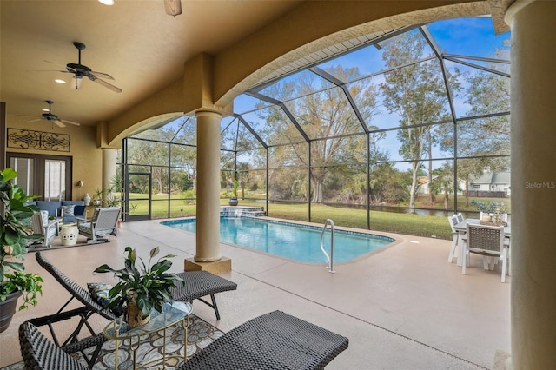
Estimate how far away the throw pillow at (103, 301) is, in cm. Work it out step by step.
Opposite edges: (95, 282), (118, 316)
Real size ≈ 36.0 cm
Apparent size = √((118 − 95)² + (316 − 282)²) = 41 px
Focal length ≈ 260 px
Distance = focal length × real size ÷ apparent size = 260 × 36.0 ÷ 41 = 228.3 cm
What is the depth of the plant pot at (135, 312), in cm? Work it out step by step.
Opposite edges: (127, 291), (146, 323)
Real size ≈ 26.5 cm
Apparent size = √((146 − 127)² + (323 − 291)²) = 37 px
Distance = focal length × real size ÷ apparent size = 260 × 26.5 ÷ 37 = 186.2 cm
